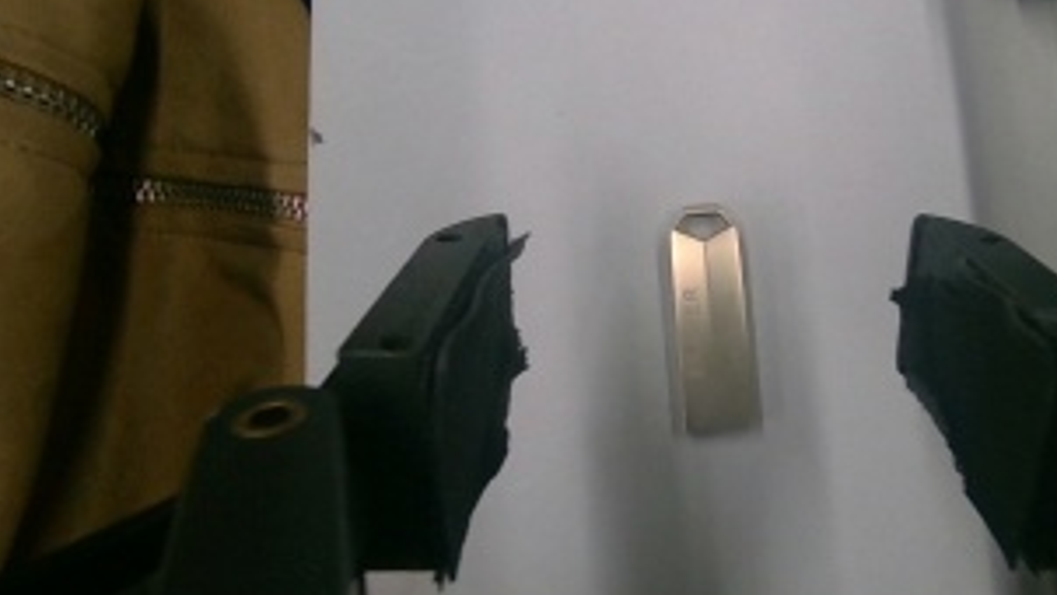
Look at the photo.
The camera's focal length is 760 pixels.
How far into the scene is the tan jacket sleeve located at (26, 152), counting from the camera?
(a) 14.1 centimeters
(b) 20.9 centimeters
(a)
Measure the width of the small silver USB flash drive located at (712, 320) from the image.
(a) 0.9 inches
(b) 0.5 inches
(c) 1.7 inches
(b)
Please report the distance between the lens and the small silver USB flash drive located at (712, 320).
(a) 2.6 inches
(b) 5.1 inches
(b)
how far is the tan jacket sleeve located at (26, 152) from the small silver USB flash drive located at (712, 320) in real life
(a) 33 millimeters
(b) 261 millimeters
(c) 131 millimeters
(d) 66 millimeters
(c)
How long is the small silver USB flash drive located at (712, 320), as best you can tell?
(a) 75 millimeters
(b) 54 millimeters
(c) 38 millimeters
(c)
